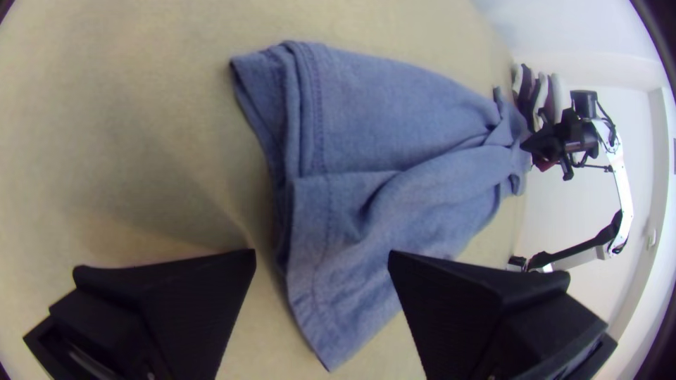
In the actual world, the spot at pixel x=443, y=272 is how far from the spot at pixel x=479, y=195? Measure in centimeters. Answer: roughly 24.6 cm
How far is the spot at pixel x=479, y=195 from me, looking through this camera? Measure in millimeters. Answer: 253 mm or so.
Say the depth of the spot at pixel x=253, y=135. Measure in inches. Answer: That's 4.4 in.
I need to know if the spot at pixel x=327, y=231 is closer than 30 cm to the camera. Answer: yes
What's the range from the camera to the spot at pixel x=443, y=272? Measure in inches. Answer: Estimated at 2.6 in.
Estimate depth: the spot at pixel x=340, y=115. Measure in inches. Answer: Close to 5.0 in.
